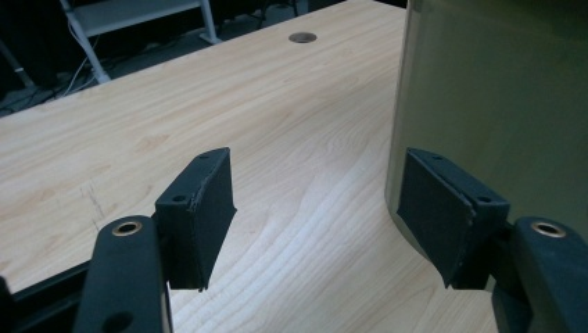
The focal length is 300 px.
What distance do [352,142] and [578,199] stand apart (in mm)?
208

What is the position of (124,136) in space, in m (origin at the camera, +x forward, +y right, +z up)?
(0.340, -0.193, 0.034)

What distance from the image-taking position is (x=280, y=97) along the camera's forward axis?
0.388m

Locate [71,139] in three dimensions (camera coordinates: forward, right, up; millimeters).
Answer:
(340, -254, 31)

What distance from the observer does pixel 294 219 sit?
0.828ft

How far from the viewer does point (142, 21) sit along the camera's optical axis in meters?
1.737

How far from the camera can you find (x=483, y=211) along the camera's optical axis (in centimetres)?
7.1

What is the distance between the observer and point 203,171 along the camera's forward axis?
8.8 centimetres

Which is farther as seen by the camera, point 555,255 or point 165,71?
point 165,71

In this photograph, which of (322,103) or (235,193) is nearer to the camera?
(235,193)

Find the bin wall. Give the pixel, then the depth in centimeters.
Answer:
(501, 104), 12.7 centimeters

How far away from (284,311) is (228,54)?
40.9 centimetres

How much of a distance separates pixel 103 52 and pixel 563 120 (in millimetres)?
2242

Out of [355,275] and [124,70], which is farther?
[124,70]

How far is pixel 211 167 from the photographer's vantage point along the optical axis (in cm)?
9.1

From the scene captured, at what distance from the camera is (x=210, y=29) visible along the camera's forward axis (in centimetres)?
199.9

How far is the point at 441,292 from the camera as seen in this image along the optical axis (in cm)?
20.6

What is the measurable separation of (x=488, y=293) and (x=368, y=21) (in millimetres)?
515
